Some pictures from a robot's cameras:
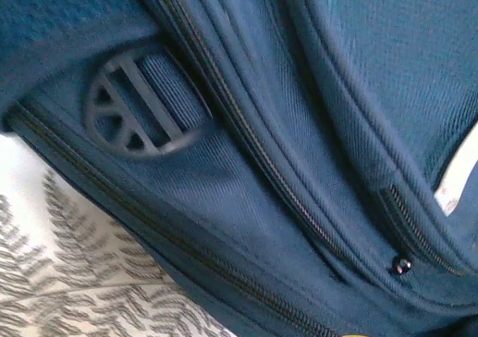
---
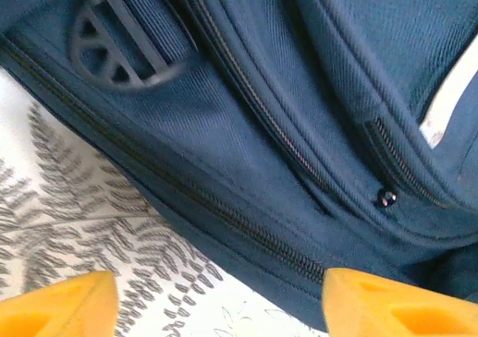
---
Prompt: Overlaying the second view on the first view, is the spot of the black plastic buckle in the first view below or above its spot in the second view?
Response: Below.

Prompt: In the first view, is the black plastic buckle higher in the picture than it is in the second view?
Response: No.

